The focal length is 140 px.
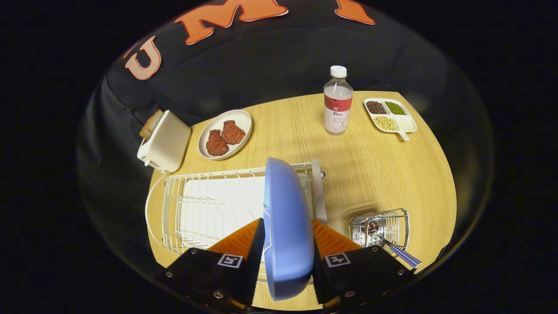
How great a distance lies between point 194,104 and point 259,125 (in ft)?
1.29

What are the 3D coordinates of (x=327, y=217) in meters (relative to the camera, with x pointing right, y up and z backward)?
(0.086, -0.123, -0.253)

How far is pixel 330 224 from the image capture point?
0.802 feet

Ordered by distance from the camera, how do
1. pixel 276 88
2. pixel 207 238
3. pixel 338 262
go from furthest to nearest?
1. pixel 276 88
2. pixel 207 238
3. pixel 338 262

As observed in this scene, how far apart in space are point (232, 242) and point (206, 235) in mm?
274

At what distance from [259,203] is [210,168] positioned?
0.19m

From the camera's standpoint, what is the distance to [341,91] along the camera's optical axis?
0.21 metres

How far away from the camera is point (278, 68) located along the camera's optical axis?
1.223 feet

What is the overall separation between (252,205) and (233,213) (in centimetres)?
5.4

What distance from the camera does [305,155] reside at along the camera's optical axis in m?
0.32

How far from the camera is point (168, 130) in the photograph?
34.8cm

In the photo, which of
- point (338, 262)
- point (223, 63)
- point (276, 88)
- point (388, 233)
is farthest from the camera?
point (276, 88)

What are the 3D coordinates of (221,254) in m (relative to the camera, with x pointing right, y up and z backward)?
(-0.040, -0.067, -0.067)

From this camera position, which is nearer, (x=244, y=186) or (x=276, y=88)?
(x=244, y=186)

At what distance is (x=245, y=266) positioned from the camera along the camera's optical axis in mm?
63

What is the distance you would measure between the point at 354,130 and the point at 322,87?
24.8cm

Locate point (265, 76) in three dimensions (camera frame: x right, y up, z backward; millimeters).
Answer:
(-62, 338, -405)

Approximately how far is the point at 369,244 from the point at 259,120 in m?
0.44

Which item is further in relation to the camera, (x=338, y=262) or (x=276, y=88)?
(x=276, y=88)

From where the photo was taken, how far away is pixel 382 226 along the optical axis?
0.641 feet

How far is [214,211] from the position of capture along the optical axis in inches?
11.97

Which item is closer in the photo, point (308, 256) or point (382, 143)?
point (308, 256)

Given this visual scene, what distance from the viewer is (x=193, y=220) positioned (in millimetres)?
306
